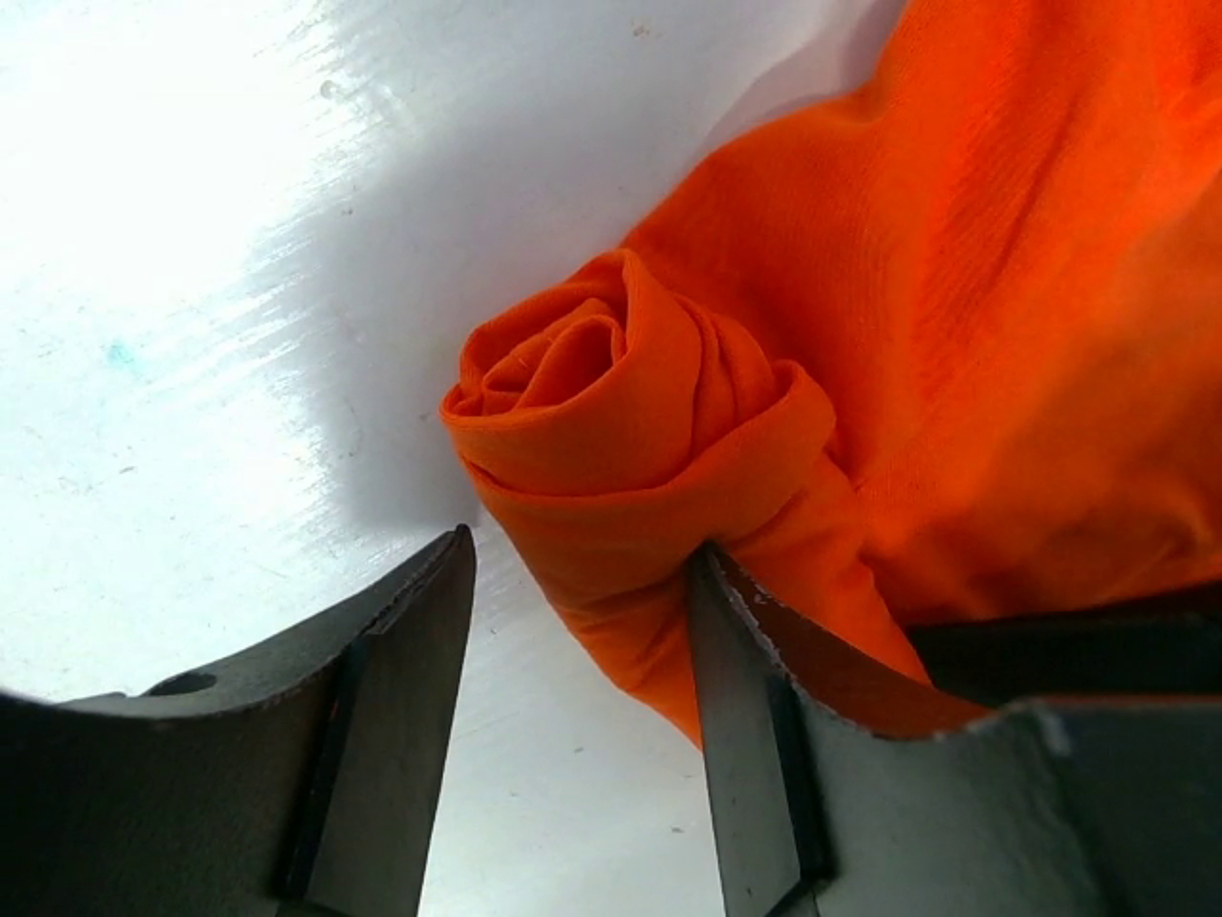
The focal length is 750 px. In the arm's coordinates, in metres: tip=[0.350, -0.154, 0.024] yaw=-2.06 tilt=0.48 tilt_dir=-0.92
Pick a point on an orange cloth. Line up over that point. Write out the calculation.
Orange cloth: pixel (902, 358)
Going straight down, the gripper lands at: (578, 552)
Gap right in the picture ≈ 0.063 m
Gap up in the picture ≈ 0.038 m
Picture right, in the arm's axes = (cos(yaw), sin(yaw)) = (cos(-2.06), sin(-2.06)) = (-0.470, -0.883)
Picture up, in the arm's axes = (-sin(yaw), cos(yaw)) = (0.883, -0.470)
Move = gap right · picture right + gap up · picture up = 0.063 · (-0.470, -0.883) + 0.038 · (0.883, -0.470) = (0.004, -0.073) m
New position = tip + move = (0.350, -0.154) + (0.004, -0.073) = (0.354, -0.227) m
Length of the move = √(0.004² + (-0.073)²) = 0.073 m
Lined up before moving (within 0.02 m)? 0.073 ≥ 0.02, so no
